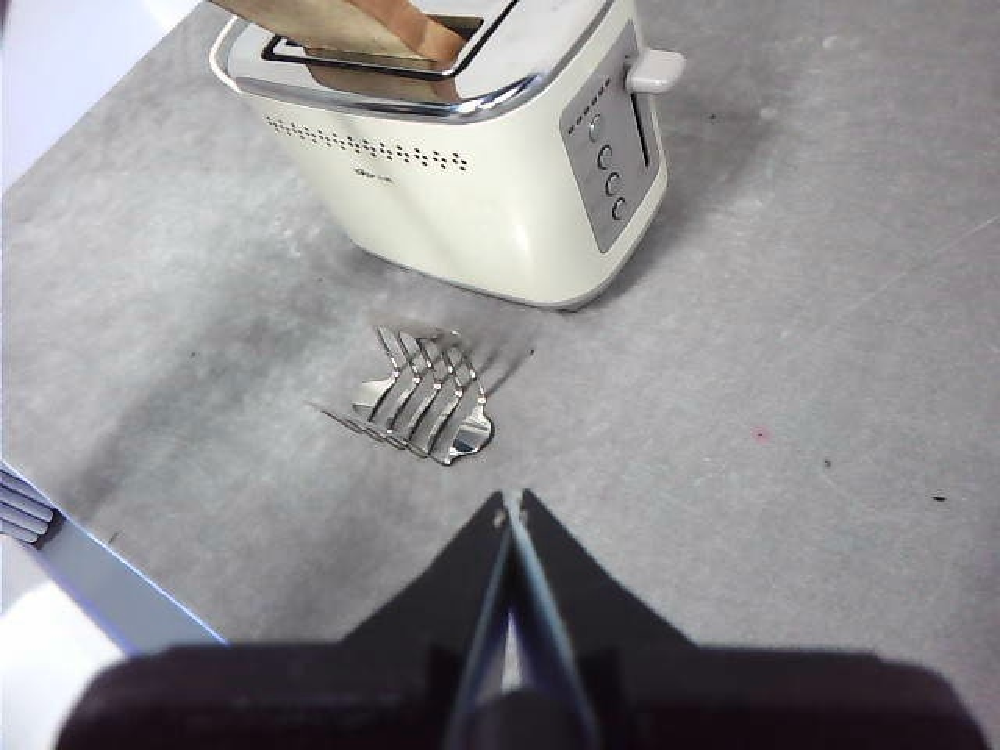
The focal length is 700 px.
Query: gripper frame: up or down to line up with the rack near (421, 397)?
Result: down
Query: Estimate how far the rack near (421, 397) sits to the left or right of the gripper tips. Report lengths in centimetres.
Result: left 6.4
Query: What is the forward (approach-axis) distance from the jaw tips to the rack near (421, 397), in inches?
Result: 13.6
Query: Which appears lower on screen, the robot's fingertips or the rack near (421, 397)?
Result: the robot's fingertips
